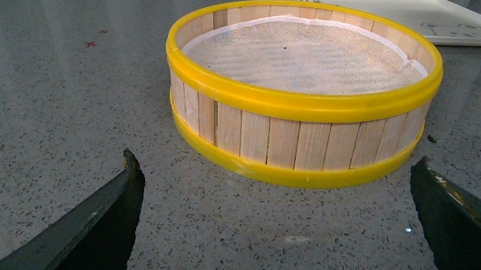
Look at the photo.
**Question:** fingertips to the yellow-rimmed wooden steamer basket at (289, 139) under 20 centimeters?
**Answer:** yep

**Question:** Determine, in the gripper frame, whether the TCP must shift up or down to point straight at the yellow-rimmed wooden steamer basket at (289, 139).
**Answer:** down

